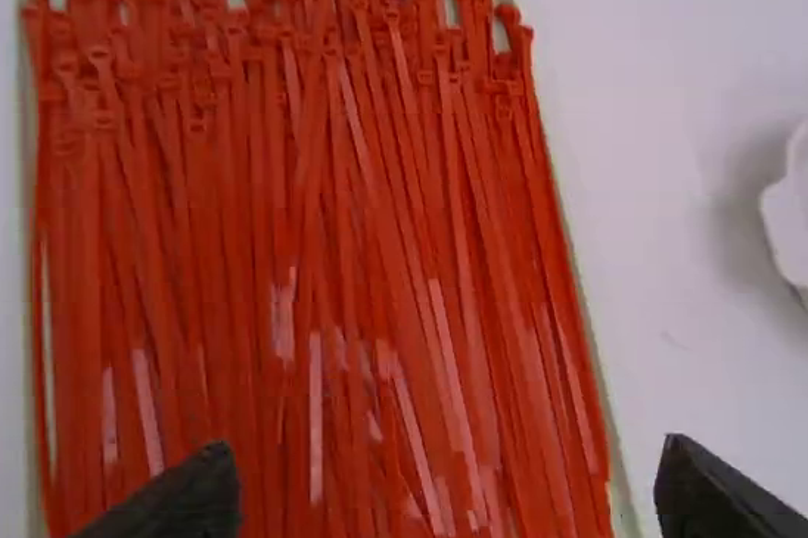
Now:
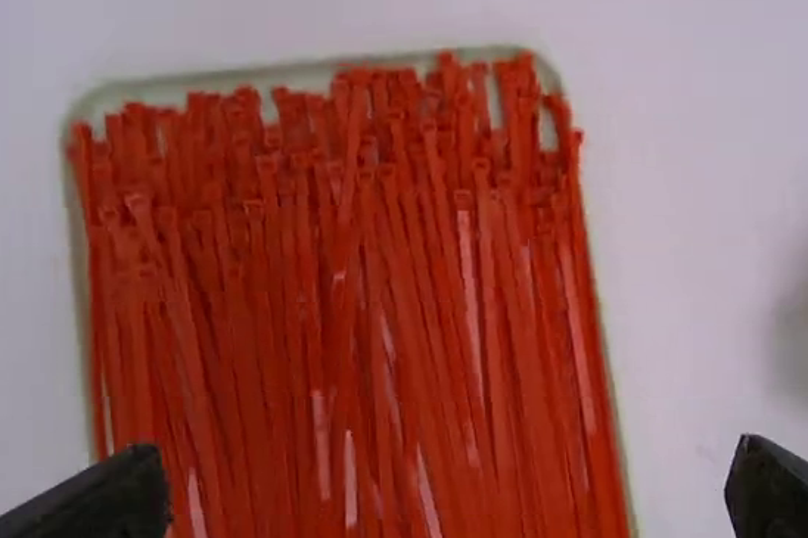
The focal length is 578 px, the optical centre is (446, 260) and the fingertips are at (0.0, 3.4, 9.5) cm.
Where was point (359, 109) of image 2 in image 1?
out of view
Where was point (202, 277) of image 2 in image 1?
[162, 136]
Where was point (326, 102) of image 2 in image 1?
out of view
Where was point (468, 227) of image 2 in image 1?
[430, 102]
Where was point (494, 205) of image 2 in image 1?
[455, 87]
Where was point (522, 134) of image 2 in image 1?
[478, 32]
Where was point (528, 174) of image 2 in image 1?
[485, 65]
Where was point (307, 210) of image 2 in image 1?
[275, 75]
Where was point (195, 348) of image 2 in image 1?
[150, 203]
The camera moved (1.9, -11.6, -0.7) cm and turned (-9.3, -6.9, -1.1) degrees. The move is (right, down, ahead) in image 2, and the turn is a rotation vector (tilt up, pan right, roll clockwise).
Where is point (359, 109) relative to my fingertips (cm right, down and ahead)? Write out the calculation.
In image 1: out of view, so can't triangulate
Depth by eye: about 29.9 cm
Right of the camera = (x - centre x) * depth / focal length = (359 - 446) * 29.9 / 578 = -4.5 cm
Down from the camera = (y - centre y) * depth / focal length = (109 - 260) * 29.9 / 578 = -7.8 cm
Offset = (right, down, depth) - fingertips = (-4.5, -7.8, 29.9) - (0.0, 3.4, 9.5) = (-4.5, -11.2, 20.4) cm
If I closed now, would that point be between the fingertips? no
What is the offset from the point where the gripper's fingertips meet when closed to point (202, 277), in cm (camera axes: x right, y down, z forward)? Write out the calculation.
In image 1: (162, 136)
Lens distortion: small
Corrected for the turn = (162, 136) rotated by (9.3, 6.9, 1.1) degrees = (236, 38)
Disparity in y = 38 - 277 = -239 px
Pixels from centre = 38 - 260 = -222 px
Depth = (focal length * move down - pixels from centre * move ahead) / disparity = (578 * (-11.6) - (-222) * (-0.7)) / (-239) = (-6704.8 - 155.4) / (-239) = -6860.2 / (-239) = 28.7 cm
Right of the camera = (x - centre x) * depth / focal length = (202 - 446) * 28.7 / 578 = -12.1 cm
Down from the camera = (y - centre y) * depth / focal length = (277 - 260) * 28.7 / 578 = 0.8 cm
Offset = (right, down, depth) - fingertips = (-12.1, 0.8, 28.7) - (0.0, 3.4, 9.5) = (-12.1, -2.6, 19.2) cm
If I closed now, would that point be between the fingertips? no
